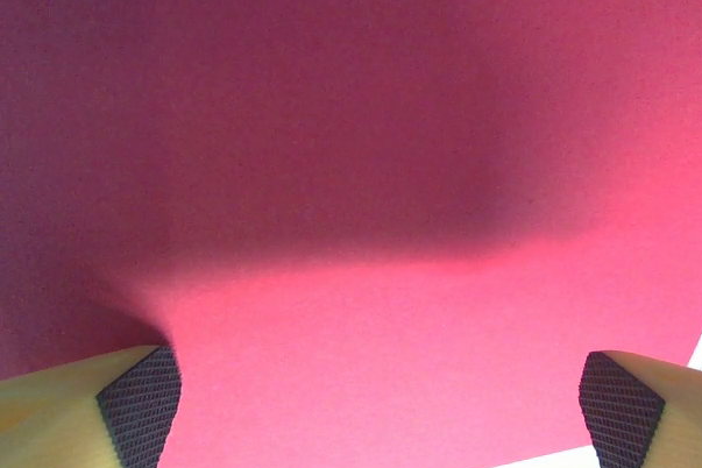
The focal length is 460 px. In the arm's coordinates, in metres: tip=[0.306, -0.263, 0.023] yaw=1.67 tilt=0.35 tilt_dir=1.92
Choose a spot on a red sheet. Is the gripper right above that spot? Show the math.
Red sheet: at (384, 157)
Spot straight below the gripper: (359, 329)
Error right in the image: about 0.006 m
Error up in the image: about 0.041 m
Image right, in the arm's axes = (cos(yaw), sin(yaw)) = (cos(1.67), sin(1.67)) = (-0.099, 0.995)
Image up, in the arm's axes = (-sin(yaw), cos(yaw)) = (-0.995, -0.099)
Move = error right * image right + error up * image up = 0.006 * (-0.099, 0.995) + 0.041 * (-0.995, -0.099) = (-0.041, 0.002) m
New position = tip + move = (0.306, -0.263) + (-0.041, 0.002) = (0.265, -0.261) m
Length of the move = sqrt((-0.041)^2 + 0.002^2) = 0.041 m
Lined up (within 0.02 m)? 0.041 >= 0.02, so no
